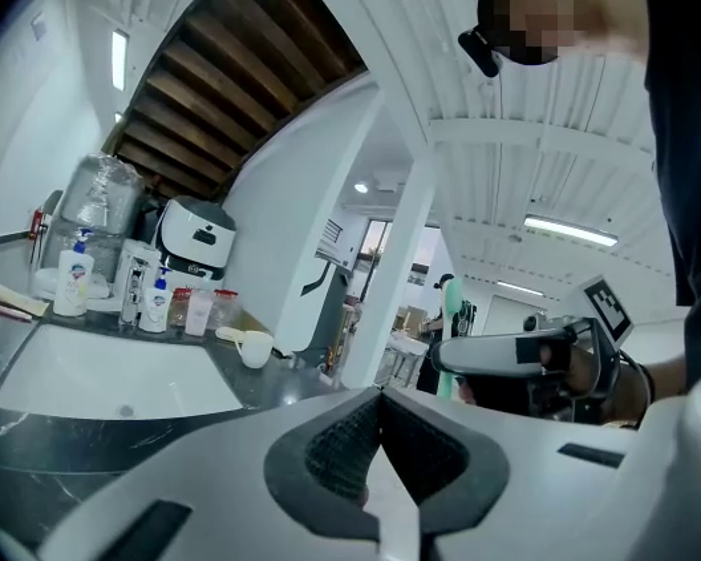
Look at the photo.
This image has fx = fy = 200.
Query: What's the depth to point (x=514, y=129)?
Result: about 108.3 cm
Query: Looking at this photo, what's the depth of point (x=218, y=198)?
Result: about 214.5 cm
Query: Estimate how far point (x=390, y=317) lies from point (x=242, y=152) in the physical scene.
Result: about 220.7 cm
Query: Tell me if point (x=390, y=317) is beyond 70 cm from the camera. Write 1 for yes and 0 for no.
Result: 1
